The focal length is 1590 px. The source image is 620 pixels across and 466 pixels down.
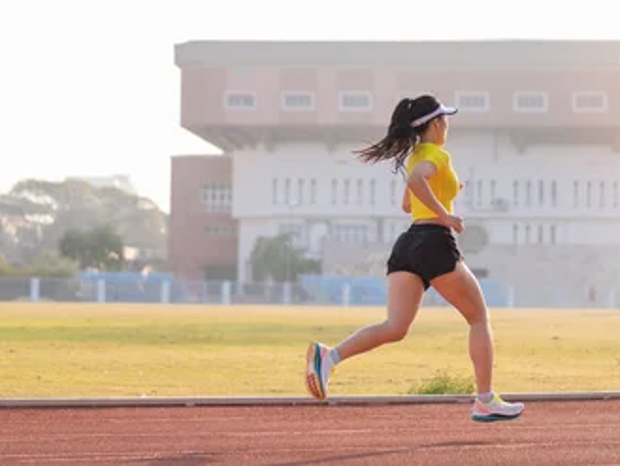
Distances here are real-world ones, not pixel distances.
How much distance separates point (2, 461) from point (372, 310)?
193 feet

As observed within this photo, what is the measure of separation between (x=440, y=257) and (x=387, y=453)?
45.4 inches

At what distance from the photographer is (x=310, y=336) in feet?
101

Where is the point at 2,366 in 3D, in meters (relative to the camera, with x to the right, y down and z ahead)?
(-3.35, 1.46, 17.50)

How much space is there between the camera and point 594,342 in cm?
2855

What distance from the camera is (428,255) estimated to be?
28.2 feet

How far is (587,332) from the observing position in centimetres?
3480

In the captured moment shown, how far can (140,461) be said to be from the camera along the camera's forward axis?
7712 millimetres

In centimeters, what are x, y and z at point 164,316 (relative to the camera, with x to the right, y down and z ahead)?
(-437, 250, 4817)

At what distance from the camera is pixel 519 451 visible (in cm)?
812

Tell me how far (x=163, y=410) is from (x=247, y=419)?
83cm

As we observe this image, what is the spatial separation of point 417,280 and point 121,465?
6.67 ft

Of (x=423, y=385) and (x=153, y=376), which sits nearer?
(x=423, y=385)

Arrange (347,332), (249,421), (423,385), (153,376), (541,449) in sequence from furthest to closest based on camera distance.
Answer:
(347,332) → (153,376) → (423,385) → (249,421) → (541,449)

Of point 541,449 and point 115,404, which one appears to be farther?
point 115,404

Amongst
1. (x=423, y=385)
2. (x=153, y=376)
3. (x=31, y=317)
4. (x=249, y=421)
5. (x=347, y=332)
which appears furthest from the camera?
(x=31, y=317)

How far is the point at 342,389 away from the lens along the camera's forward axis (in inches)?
557

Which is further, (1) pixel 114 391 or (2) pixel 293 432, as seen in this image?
(1) pixel 114 391

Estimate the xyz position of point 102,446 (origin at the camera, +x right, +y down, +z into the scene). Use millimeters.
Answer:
(-1081, 1112, 8351)

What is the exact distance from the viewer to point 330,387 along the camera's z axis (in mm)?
14495

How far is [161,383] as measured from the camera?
14.9 m

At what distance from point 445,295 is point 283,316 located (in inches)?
1679

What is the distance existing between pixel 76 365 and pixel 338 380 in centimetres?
383
